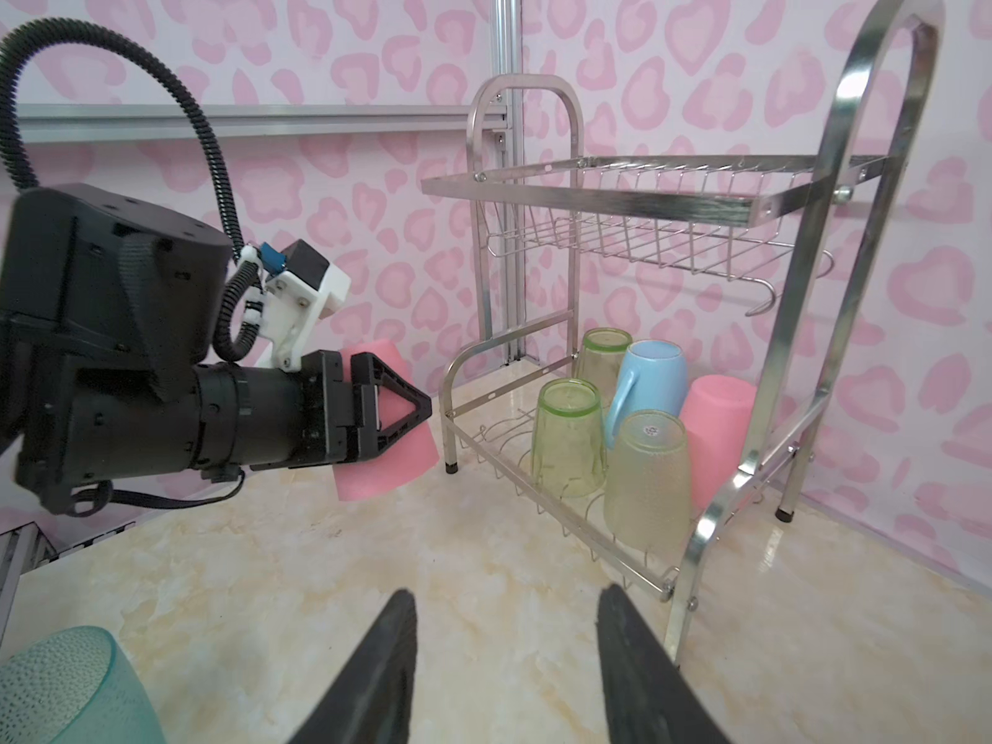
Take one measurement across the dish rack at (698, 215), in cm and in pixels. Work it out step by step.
Physical size ≈ 36.7 cm
Opposite edges: (473, 224), (847, 343)
Apparent size = √((847 - 473)² + (343 - 224)²) = 392 px
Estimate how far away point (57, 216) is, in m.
0.159
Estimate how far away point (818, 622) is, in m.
0.358
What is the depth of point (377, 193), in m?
0.621
